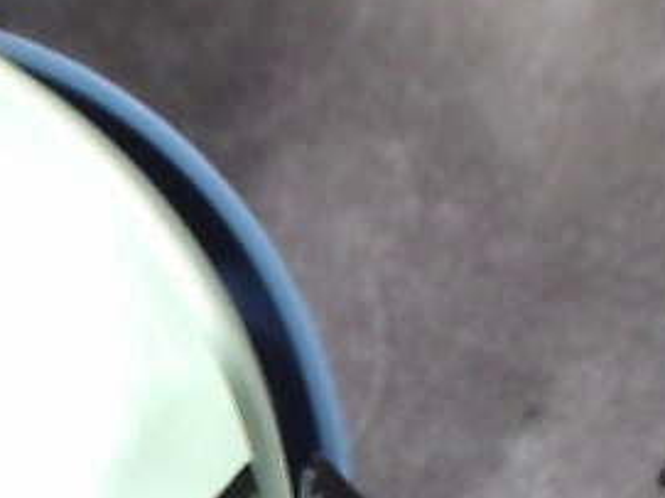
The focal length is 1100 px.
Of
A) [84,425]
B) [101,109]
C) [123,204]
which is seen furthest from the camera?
[101,109]

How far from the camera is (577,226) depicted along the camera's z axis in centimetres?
19.3

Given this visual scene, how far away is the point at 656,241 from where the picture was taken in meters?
0.19

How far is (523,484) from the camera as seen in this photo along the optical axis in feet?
0.63

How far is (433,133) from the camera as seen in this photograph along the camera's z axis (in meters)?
0.20

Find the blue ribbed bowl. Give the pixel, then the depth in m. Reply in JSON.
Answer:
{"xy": [315, 369], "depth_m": 0.181}

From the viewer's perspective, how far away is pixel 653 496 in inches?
7.47

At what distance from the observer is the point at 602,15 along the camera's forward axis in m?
0.19

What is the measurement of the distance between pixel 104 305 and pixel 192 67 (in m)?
0.07

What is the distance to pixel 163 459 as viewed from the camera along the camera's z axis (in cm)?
14.9

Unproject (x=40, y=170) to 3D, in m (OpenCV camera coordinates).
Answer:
(-0.038, -0.010, 0.143)

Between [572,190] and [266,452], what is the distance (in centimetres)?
10.2

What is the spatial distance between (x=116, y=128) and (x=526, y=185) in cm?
7.1

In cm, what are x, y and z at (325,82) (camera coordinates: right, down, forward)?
(-0.1, -3.0, 19.8)

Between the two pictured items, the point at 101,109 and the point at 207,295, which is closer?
the point at 207,295

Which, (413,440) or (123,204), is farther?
(413,440)

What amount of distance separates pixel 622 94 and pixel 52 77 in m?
0.10

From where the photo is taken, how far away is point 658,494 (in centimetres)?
19.0
